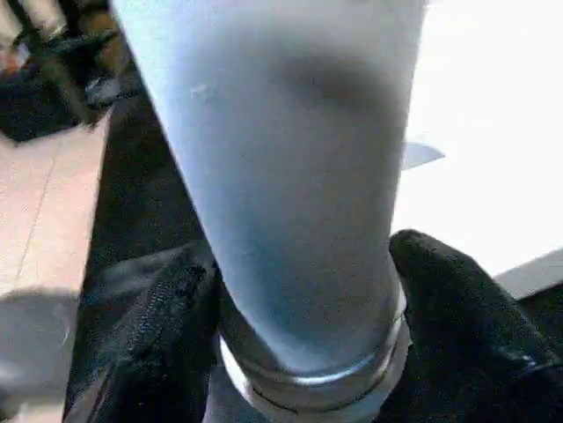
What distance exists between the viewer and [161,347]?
0.209ft

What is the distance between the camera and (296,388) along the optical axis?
9.0 cm

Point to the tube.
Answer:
(290,177)

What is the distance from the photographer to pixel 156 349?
63mm

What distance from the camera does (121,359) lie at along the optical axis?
0.060 meters

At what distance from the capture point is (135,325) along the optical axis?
65 millimetres
